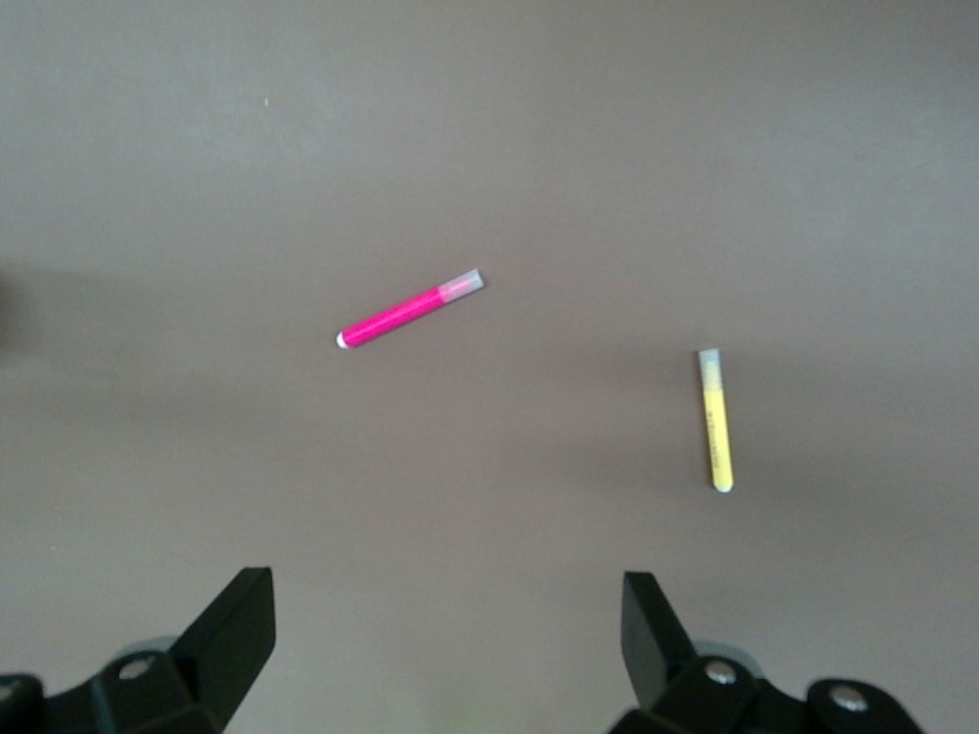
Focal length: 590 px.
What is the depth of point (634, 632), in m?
0.14
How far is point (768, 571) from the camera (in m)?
0.56
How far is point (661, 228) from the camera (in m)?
0.48
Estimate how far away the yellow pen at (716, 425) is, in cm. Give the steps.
Physical span ≈ 13.3 cm
Edge pixels: (708, 349), (724, 492)
Apparent span = √((724 − 708)² + (492 − 349)²) = 144 px
Distance from the camera = focal length × physical span ÷ apparent span = 590 × 13.3 ÷ 144 = 54.5 cm
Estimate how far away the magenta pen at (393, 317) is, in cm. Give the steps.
Physical span ≈ 13.6 cm
Edge pixels: (337, 344), (481, 276)
Apparent span = √((481 − 337)² + (344 − 276)²) = 159 px
Distance from the camera = focal length × physical span ÷ apparent span = 590 × 13.6 ÷ 159 = 50.5 cm
